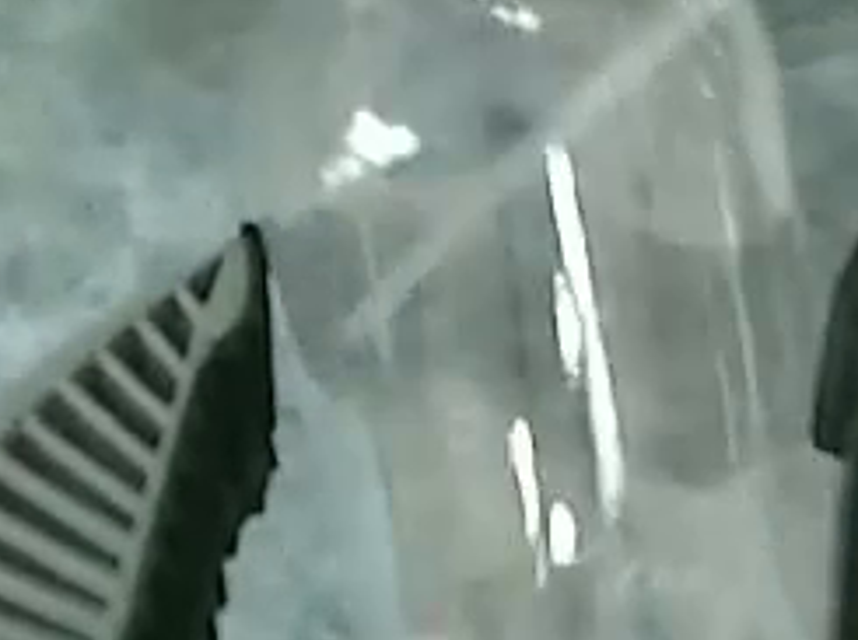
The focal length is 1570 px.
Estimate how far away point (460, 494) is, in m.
0.15
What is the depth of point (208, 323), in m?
0.12
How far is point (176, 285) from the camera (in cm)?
12.2
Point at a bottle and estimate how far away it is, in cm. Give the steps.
Pixel: (555, 292)
Opposite edges: (306, 360), (805, 262)
Span in pixels = sqrt((805 - 306)**2 + (360 - 262)**2) = 509 px
Real span ~ 4.7 cm
Distance from the camera = focal length * real span / span in pixels = 1570 * 4.7 / 509 = 14.5 cm
